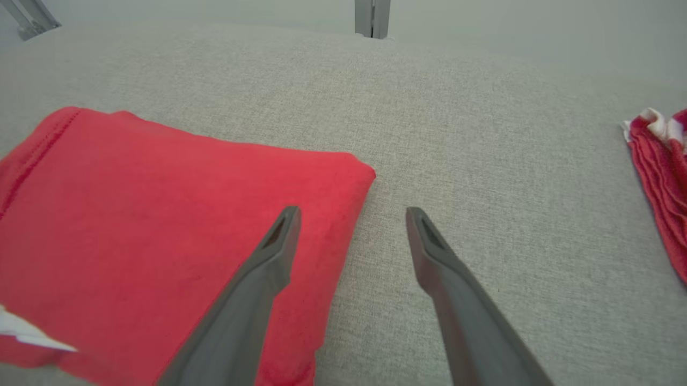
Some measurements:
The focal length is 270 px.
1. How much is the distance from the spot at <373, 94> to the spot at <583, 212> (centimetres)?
18.4 centimetres
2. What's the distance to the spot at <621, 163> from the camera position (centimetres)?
20.1 centimetres
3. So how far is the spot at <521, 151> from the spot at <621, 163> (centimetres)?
8.1 centimetres
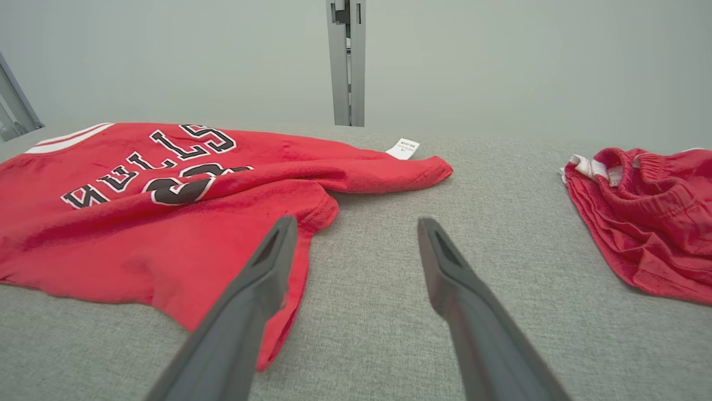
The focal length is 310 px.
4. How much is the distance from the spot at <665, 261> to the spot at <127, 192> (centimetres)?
41.8 centimetres
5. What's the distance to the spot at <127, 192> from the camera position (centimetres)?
26.1 centimetres
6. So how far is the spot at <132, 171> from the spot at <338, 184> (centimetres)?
21.2 centimetres
